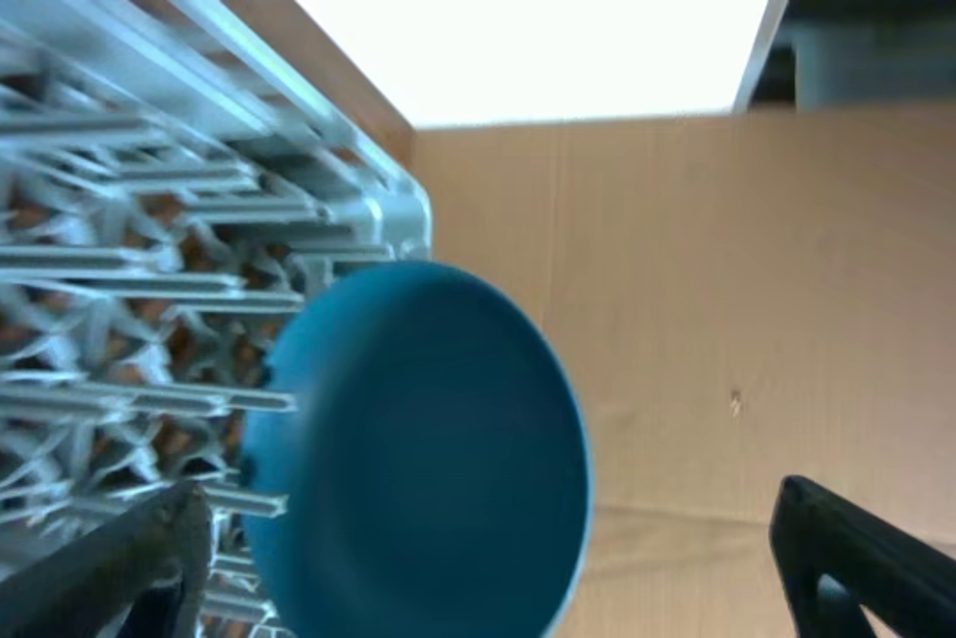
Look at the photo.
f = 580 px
Q: How far is the light-blue cup near <425, 458> from where the picture was taken (inches)? Number only.
A: 12.6
Q: Is it a move to the right to line the TCP up with the light-blue cup near <425, 458>?
A: no
